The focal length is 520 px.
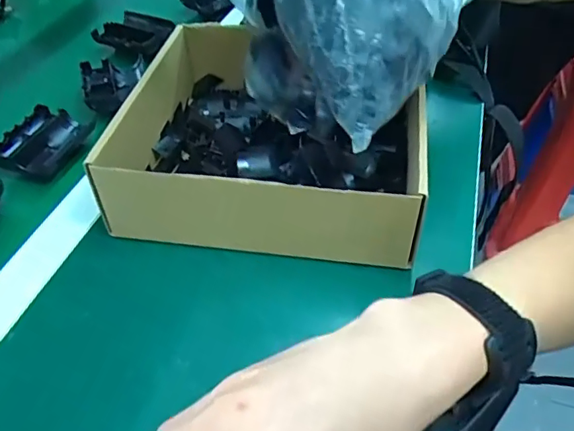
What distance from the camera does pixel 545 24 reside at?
0.742m

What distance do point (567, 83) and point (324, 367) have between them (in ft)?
3.493

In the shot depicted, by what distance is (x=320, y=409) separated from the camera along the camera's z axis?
8.56 inches

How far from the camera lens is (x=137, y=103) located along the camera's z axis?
43.9cm

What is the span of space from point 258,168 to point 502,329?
22.9 cm

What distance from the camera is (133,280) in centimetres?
38.5

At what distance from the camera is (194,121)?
18.65 inches

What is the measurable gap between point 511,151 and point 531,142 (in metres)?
0.668

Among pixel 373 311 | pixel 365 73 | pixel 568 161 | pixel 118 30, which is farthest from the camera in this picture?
pixel 568 161

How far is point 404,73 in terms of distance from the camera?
33.8 centimetres

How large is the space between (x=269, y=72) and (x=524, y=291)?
0.737ft

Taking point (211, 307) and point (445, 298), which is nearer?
point (445, 298)

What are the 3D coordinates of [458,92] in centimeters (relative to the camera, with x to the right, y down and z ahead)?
(18.1, -13.0, 54.8)

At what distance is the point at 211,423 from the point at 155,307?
16.6cm

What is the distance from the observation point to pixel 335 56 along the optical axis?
328mm

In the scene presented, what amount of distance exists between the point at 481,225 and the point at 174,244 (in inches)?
15.56

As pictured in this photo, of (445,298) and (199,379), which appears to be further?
(199,379)

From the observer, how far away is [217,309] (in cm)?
36.6

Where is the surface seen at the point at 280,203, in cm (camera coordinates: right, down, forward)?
(-0.5, -0.8, 35.5)

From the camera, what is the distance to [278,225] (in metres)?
0.373

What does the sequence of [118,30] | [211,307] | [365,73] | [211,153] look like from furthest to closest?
[118,30] > [211,153] > [211,307] > [365,73]

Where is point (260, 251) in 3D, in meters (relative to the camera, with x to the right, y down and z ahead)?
(-0.020, 0.027, 0.393)

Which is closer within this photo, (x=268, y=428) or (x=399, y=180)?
(x=268, y=428)
